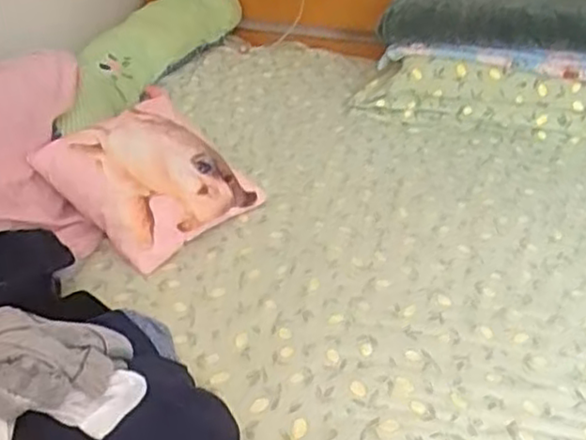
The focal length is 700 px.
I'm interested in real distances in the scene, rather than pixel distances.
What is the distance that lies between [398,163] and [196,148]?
44.8cm

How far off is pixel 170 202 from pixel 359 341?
0.392 metres

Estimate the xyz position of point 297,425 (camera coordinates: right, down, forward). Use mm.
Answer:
(5, 258, 880)

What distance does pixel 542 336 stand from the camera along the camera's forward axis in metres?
1.042

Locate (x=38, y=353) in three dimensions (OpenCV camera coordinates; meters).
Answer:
(-0.266, 0.139, 0.730)

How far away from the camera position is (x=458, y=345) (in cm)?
101.3

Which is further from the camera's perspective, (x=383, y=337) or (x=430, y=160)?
(x=430, y=160)

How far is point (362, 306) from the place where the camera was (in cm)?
107.9

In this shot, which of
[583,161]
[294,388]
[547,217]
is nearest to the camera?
[294,388]

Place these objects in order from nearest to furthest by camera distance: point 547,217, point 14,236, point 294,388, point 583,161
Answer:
point 294,388 < point 14,236 < point 547,217 < point 583,161

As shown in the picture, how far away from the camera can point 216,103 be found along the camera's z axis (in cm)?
166.7

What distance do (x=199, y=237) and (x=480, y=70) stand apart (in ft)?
2.425

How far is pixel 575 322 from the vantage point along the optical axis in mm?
1073

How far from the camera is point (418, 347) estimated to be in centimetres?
101.3

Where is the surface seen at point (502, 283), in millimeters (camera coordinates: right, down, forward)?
(341, 103, 1142)

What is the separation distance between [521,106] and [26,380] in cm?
119.5

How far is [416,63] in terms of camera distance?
1573 mm

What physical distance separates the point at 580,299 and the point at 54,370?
2.657 ft

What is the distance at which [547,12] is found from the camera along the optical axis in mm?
1436

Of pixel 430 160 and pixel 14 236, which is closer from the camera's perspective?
pixel 14 236

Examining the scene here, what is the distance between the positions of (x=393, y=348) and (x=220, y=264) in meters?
0.321

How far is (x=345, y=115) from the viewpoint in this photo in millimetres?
1620
